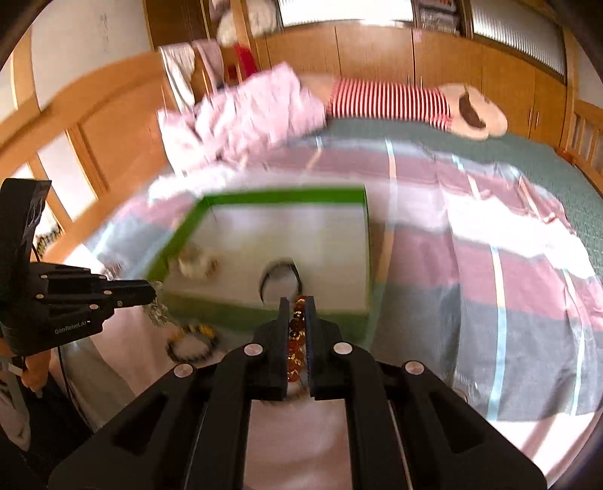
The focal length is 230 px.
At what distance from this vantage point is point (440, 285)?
0.259m

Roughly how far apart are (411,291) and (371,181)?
0.932 feet

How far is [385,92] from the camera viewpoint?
2.568ft

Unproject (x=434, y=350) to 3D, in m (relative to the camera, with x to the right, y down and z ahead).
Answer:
(0.153, 0.117, 0.208)

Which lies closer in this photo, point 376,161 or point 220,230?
point 220,230

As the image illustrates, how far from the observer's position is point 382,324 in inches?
9.75

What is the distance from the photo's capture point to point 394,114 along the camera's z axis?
80.4cm

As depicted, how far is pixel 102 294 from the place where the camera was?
0.128m

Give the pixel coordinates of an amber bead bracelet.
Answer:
[296, 339]

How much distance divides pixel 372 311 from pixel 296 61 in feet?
4.137

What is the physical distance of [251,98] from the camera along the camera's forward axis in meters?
0.649

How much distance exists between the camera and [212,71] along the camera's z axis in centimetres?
72.2

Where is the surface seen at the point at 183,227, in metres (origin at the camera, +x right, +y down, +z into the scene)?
(-0.181, -0.029, 0.335)

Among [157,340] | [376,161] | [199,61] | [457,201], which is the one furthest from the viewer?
[199,61]

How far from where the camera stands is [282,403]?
0.656ft

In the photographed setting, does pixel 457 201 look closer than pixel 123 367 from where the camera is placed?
No

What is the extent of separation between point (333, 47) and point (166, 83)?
32.21 inches

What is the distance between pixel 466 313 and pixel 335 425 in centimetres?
20.4
